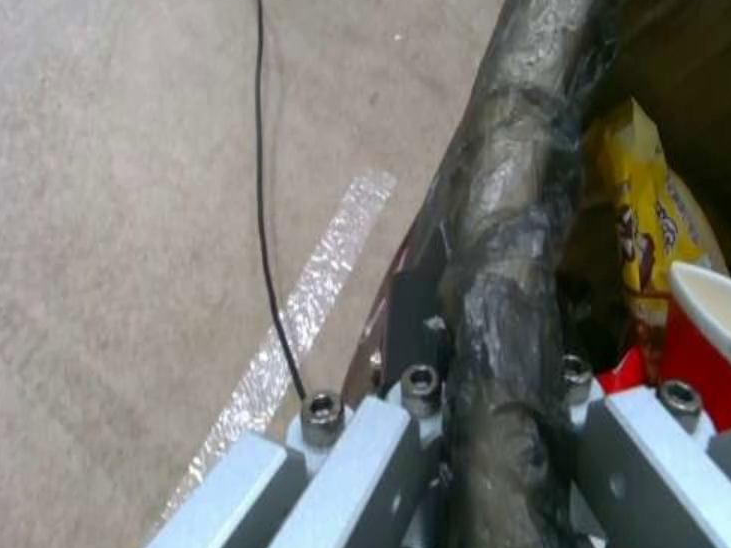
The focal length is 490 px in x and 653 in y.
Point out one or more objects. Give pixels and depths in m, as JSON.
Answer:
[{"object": "yellow snack wrapper", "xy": [654, 217], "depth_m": 0.217}]

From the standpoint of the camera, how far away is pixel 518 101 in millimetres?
116

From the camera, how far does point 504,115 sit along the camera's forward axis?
0.382 ft

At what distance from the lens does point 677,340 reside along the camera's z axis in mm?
205

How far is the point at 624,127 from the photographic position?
0.213 m

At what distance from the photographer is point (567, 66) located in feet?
0.392

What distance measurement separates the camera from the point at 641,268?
0.702ft

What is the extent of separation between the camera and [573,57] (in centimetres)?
12.1
